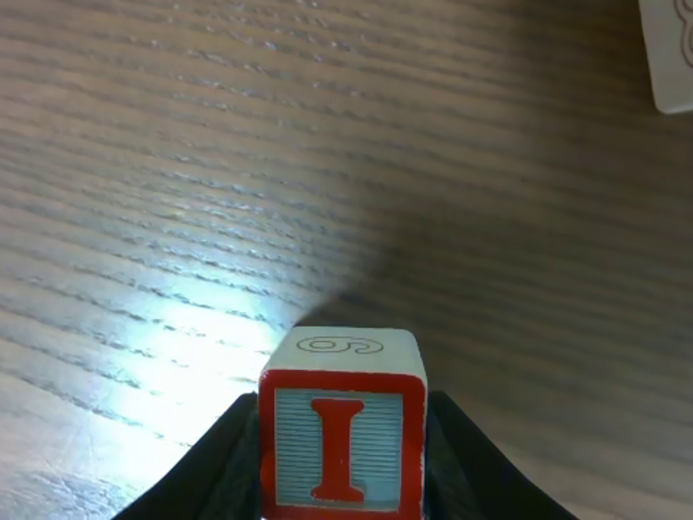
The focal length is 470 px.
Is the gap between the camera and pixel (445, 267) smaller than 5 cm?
no

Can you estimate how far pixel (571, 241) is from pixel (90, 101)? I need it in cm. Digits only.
11.8

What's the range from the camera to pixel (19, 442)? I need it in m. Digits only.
0.122

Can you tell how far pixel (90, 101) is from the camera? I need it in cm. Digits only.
11.1

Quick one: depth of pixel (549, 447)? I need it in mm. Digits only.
112

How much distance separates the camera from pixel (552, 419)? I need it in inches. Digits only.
4.4

